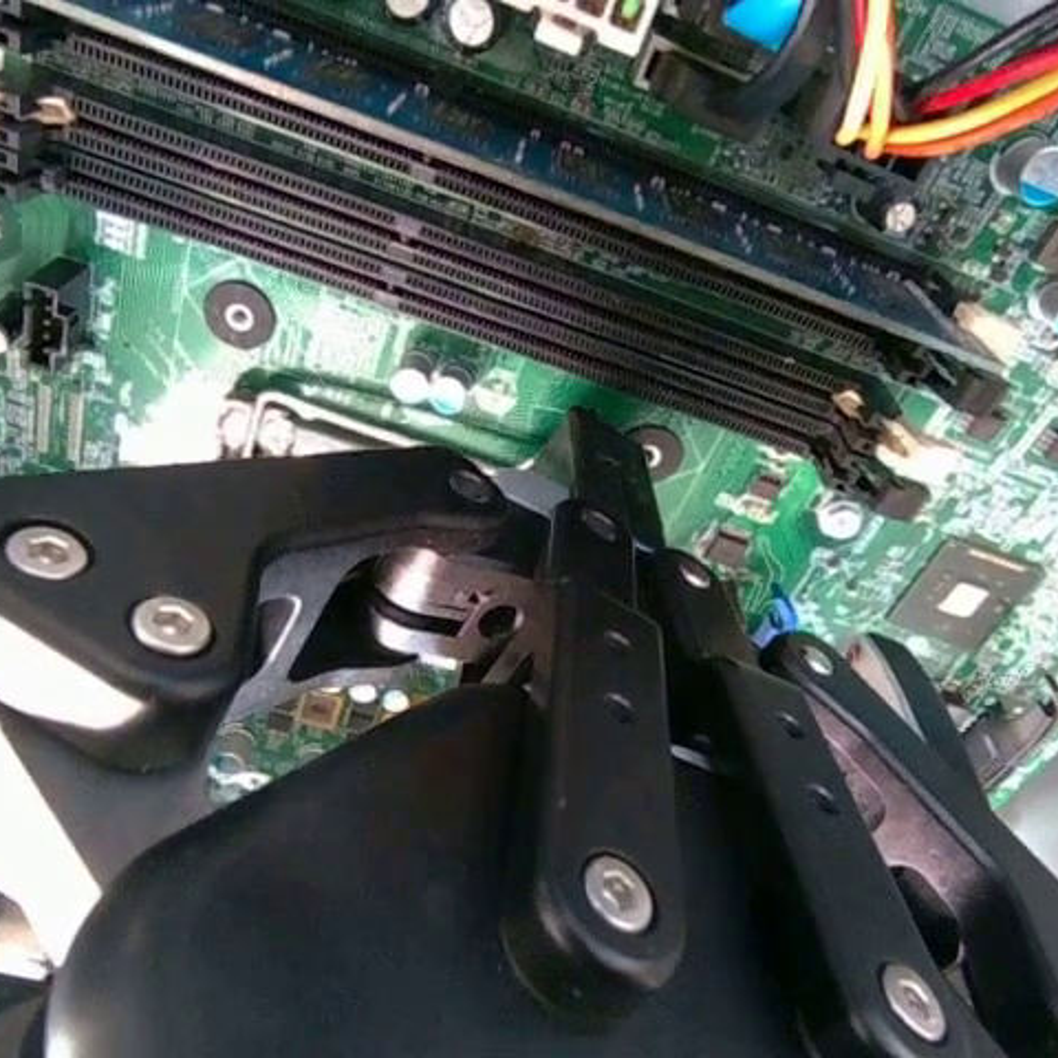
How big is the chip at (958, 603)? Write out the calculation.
Real size ~ 2.2 cm
Endpoints: (933, 637), (998, 553)
Size in pixels = sqrt((998 - 933)**2 + (637 - 553)**2) = 106 px
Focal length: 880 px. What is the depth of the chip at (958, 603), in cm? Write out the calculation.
Distance from the camera = focal length * real size / size in pixels = 880 * 2.2 / 106 = 18.3 cm
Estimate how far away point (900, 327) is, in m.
0.109
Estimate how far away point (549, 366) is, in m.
0.148
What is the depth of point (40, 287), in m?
0.135
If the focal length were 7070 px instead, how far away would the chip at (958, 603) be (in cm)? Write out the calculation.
Distance from the camera = focal length * real size / size in pixels = 7070 * 2.2 / 106 = 146.7 cm
